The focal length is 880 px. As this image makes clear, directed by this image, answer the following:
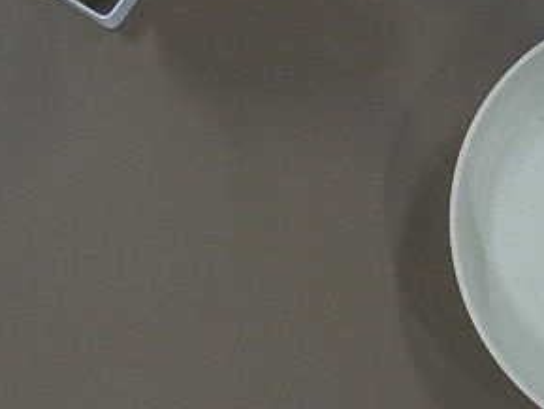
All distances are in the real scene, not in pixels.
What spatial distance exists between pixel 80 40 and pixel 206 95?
0.214 feet

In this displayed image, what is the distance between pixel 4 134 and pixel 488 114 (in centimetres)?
22.3

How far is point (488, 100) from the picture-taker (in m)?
0.385

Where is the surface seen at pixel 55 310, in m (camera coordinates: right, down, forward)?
(-0.097, 0.047, 0.407)

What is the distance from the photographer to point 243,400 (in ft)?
1.300

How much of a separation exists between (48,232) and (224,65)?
4.40 inches

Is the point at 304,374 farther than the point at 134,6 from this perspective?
No

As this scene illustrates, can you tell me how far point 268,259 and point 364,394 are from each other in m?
0.075

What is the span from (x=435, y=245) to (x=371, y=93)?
78 millimetres

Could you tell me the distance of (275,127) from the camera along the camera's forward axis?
41.1cm

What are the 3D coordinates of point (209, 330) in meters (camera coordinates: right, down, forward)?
(-0.028, 0.057, 0.401)

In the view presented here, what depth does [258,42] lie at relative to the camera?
0.417m

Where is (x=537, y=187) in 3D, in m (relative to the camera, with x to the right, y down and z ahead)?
(0.124, -0.008, 0.399)

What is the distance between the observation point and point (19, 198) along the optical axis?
414 mm

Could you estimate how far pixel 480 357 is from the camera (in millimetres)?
393

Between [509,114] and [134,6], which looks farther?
[134,6]

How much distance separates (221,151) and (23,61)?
0.337 ft

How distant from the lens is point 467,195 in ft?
1.282

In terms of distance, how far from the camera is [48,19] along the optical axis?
1.392 ft

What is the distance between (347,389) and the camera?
1.293 feet
